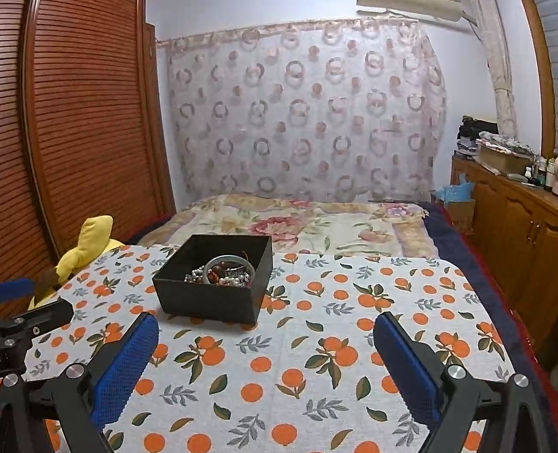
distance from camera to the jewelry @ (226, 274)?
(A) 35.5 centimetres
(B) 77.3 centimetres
(A)
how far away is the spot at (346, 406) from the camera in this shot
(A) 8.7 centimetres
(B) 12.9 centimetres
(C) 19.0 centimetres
(C)
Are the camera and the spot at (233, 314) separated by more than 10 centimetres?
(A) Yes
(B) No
(A)
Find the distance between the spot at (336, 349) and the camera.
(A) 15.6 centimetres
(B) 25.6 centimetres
(B)
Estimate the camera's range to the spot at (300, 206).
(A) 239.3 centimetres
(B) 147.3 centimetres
(B)
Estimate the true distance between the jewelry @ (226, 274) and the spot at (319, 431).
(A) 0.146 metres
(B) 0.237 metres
(B)
